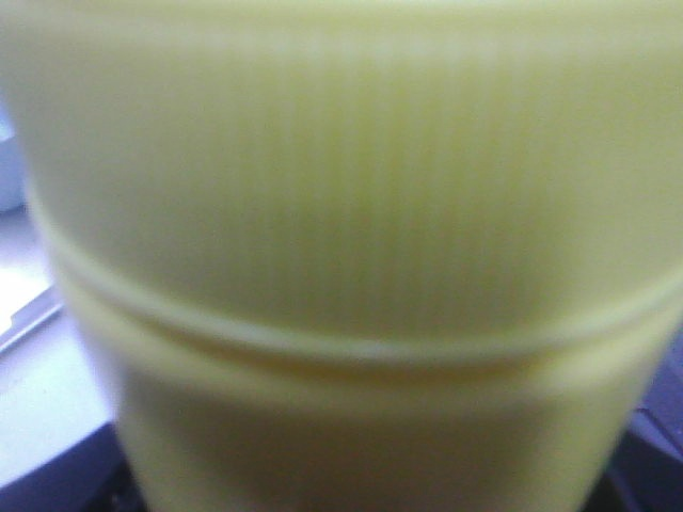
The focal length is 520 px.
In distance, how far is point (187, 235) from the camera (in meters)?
0.166

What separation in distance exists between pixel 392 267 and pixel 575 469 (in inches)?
3.54

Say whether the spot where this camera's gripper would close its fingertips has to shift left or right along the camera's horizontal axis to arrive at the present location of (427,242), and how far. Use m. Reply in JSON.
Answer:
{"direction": "right", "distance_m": 0.023}

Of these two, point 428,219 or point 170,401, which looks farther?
point 428,219

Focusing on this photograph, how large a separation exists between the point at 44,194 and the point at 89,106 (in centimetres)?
4.7

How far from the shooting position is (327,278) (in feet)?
0.508

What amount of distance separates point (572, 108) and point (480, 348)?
0.085 m

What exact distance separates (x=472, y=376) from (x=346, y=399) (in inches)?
2.12

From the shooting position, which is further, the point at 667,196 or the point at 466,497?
the point at 667,196

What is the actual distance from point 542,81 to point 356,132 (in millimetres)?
66

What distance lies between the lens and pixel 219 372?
10.3cm

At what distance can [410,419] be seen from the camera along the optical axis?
0.089 meters

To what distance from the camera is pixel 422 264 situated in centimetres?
15.5

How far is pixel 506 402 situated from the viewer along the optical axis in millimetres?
135

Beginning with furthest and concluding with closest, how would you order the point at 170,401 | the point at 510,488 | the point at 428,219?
the point at 428,219 > the point at 170,401 > the point at 510,488

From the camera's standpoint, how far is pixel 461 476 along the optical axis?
7.2 cm

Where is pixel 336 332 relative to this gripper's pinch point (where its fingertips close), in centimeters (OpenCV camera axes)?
(-0.3, -0.6, 4.0)

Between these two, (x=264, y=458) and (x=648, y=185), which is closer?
(x=264, y=458)

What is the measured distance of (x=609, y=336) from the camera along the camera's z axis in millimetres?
222

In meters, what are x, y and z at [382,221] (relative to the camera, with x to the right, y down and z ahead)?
(0.013, -0.006, 0.152)

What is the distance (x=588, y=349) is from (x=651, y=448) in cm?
15.7

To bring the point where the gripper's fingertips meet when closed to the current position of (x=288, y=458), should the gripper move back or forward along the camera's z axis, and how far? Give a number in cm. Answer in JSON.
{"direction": "back", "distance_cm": 3.3}

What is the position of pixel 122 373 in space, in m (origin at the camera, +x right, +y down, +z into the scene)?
(-0.040, 0.024, 0.097)

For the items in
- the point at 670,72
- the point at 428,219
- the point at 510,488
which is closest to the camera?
the point at 510,488

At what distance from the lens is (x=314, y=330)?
15.5cm

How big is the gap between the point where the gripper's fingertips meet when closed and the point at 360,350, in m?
0.036

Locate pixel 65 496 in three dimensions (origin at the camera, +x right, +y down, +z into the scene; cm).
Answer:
(-3.2, 3.0, 6.3)
